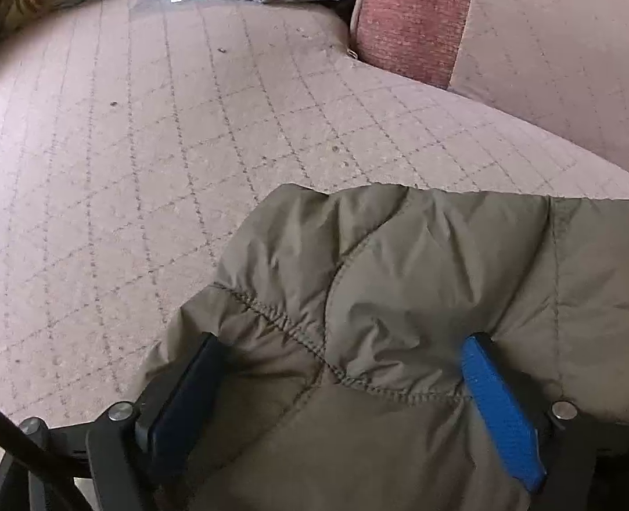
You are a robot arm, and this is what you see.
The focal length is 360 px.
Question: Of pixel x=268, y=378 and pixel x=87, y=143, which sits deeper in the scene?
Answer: Given pixel x=268, y=378 and pixel x=87, y=143, the farther one from the lens is pixel x=87, y=143.

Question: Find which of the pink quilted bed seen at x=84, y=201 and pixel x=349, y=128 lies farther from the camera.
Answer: When the pink quilted bed seen at x=84, y=201 and pixel x=349, y=128 are compared by camera distance, the farther is pixel x=349, y=128.

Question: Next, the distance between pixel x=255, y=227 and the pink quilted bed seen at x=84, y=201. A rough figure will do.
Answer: The estimated distance from the pink quilted bed seen at x=84, y=201 to pixel x=255, y=227 is 127 mm.

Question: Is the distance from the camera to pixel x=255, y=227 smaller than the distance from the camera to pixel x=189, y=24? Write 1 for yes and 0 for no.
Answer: 1

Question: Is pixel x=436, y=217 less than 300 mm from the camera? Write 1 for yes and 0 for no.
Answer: 1

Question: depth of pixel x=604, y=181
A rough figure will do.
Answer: Pixel x=604, y=181 has a depth from the camera of 243 mm.

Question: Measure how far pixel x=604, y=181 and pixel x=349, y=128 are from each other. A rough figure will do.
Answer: Taking depth into account, pixel x=604, y=181 and pixel x=349, y=128 are 242 mm apart.

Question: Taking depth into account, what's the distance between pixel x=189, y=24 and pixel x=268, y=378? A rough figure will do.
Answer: Straight-line distance, pixel x=189, y=24 to pixel x=268, y=378: 310 mm.

